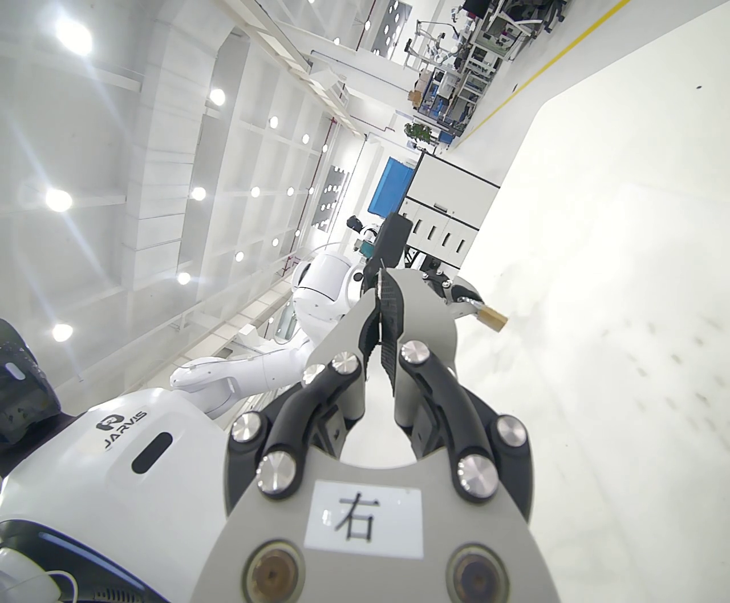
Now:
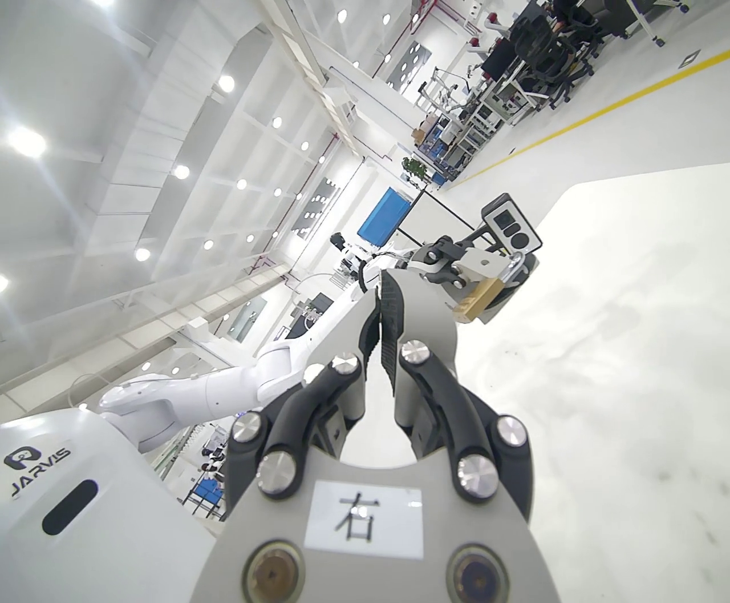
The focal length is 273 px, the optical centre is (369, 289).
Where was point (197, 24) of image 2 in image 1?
[176, 50]
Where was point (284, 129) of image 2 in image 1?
[282, 127]
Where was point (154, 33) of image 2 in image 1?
[139, 67]
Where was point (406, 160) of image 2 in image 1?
[408, 126]
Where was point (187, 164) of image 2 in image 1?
[202, 185]
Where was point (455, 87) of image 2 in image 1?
[442, 35]
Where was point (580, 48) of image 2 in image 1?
out of view
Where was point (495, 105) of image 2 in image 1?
[489, 44]
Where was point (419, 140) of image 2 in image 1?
[417, 102]
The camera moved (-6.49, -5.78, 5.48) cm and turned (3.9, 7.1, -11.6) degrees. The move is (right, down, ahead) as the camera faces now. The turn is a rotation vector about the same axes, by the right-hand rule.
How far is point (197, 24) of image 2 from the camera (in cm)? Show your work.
Same point in image 1: (176, 50)
Lens distortion: too large to triangulate
Depth ≈ 244.0 cm
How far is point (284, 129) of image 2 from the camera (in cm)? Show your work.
Same point in image 1: (282, 127)
Lens distortion: small
Without the rotation = (282, 127) rotated by (-3.9, -7.1, 11.6) degrees = (281, 128)
Shift in x = 281 - 284 = -3 px, too small to triangulate
Depth ≈ 479.0 cm
